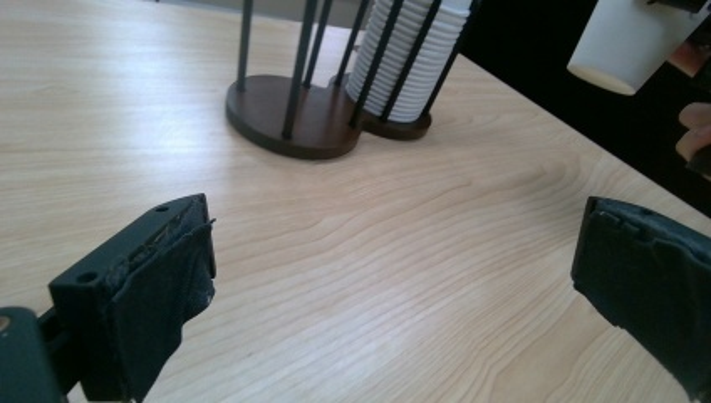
A straight line from the held cup near column 629, row 41 to pixel column 205, row 331 would be 32.3 cm long.
From pixel column 267, row 151 to pixel column 220, row 170 it is 3.9 cm.
The scene depth at the held cup near column 629, row 41 is 25.5 cm.
Between pixel column 119, row 346 and pixel column 597, row 368, the distance is 23.7 cm.
Of pixel column 312, row 341 and pixel column 267, row 151, the more distant from the viewpoint is pixel column 267, row 151.
Along the camera's viewing axis, pixel column 205, row 331 is 14.9 cm out.
Looking through the camera, pixel column 119, row 346 is about 5.7 cm away.
